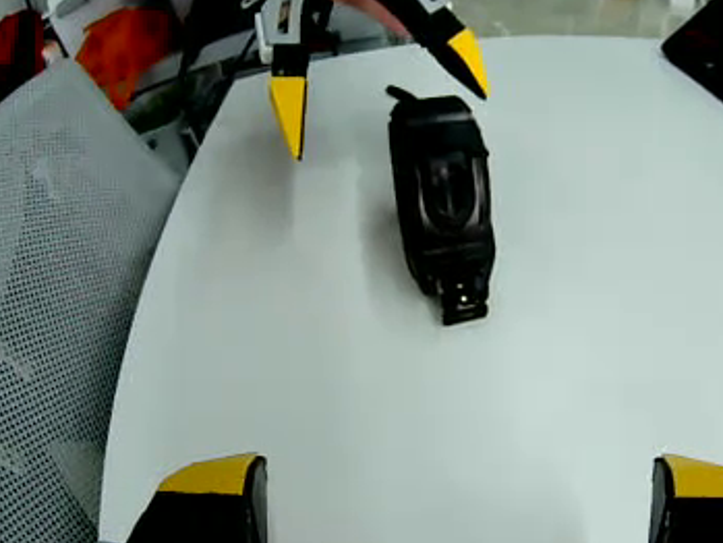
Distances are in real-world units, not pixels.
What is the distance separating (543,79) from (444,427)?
0.38 meters

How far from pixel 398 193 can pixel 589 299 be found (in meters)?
0.12

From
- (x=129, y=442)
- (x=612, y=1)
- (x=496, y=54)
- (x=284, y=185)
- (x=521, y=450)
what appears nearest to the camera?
(x=521, y=450)

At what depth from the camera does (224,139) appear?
16.16 inches

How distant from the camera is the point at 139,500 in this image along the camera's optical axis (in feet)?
0.57

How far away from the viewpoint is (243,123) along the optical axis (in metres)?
0.43

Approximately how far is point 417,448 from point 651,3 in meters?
4.15

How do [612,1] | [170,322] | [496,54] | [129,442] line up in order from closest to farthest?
[129,442] < [170,322] < [496,54] < [612,1]

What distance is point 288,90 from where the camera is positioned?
0.816 ft

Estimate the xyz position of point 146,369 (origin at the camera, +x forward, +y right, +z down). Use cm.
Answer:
(23.0, -12.8, 5.7)

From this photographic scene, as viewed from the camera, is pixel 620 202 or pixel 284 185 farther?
pixel 284 185

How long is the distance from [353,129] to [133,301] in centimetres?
23.4

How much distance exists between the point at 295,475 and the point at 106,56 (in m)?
1.12

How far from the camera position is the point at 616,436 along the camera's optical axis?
15.6 centimetres

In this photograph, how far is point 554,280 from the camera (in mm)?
226

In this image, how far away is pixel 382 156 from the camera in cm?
33.8

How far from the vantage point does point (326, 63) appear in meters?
0.51

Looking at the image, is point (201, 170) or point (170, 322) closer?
point (170, 322)

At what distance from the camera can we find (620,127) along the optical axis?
12.58 inches

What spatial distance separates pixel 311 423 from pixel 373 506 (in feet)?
0.16

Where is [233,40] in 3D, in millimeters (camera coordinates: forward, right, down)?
(955, -349, -556)

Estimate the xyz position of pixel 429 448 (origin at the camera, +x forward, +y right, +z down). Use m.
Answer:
(0.173, 0.026, 0.075)

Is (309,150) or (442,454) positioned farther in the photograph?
(309,150)
